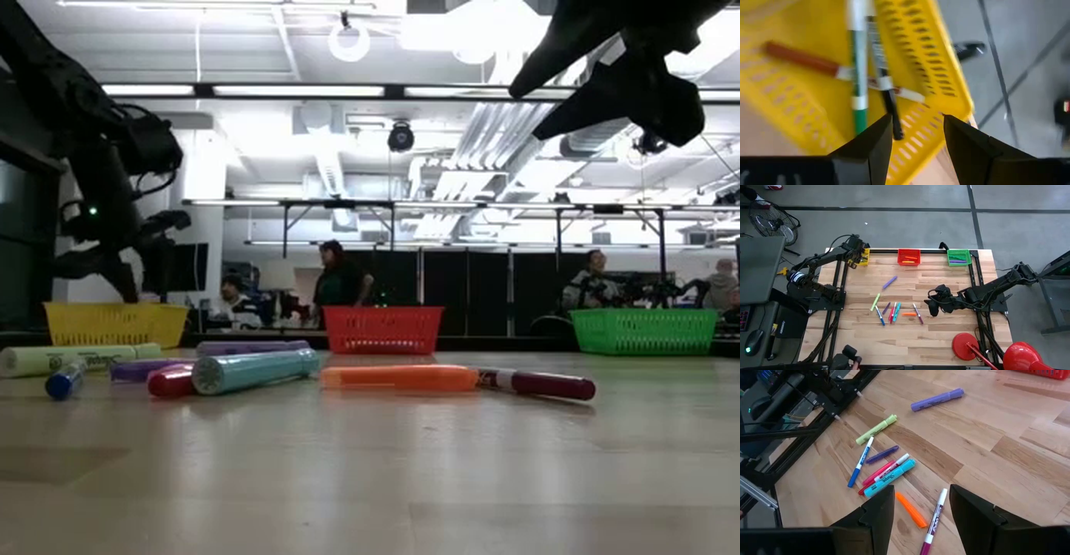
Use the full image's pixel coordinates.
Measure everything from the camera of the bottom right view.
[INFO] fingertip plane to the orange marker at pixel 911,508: 15.1 centimeters
